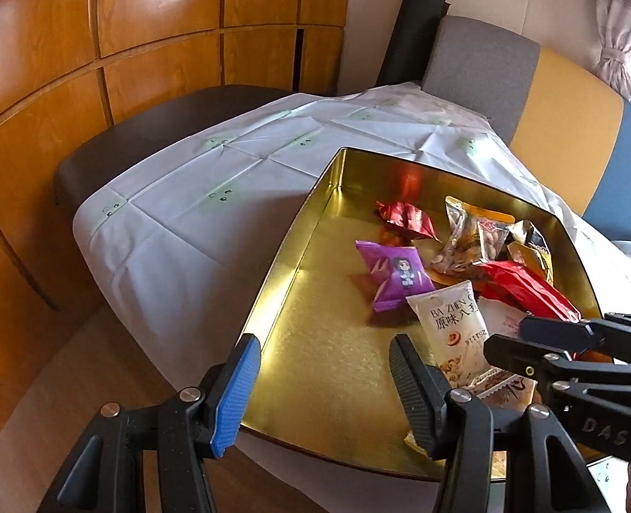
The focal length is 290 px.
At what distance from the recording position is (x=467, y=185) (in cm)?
27.1

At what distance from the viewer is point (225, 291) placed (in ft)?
0.71

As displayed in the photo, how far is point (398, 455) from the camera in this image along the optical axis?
0.14m

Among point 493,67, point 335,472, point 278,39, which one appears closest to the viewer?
point 335,472

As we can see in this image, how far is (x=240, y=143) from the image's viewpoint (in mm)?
392

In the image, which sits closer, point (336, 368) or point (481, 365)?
point (481, 365)

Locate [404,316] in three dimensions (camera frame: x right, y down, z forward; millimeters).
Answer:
(67, 46, 207)

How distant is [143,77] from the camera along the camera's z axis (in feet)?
1.68

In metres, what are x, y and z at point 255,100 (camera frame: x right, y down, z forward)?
(-0.136, -0.348, 0.559)

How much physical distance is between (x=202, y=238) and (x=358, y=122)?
34.5 cm

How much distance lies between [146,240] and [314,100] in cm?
46.5

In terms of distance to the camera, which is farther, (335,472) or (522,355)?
(335,472)

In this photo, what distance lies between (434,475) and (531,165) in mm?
1019

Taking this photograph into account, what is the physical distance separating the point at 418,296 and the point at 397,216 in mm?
90

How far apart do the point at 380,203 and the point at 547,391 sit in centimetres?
24.4

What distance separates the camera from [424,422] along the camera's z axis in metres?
0.07

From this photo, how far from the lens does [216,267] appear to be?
0.23 m

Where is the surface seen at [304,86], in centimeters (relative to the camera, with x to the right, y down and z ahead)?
(-5.2, -74.1, 108.7)

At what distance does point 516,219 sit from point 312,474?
32.2 centimetres

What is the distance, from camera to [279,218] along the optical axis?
28.1 centimetres

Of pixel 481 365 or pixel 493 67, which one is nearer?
pixel 481 365

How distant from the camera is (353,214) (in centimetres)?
28.6

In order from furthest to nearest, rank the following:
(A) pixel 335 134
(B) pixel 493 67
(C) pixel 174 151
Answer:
(B) pixel 493 67 > (A) pixel 335 134 > (C) pixel 174 151
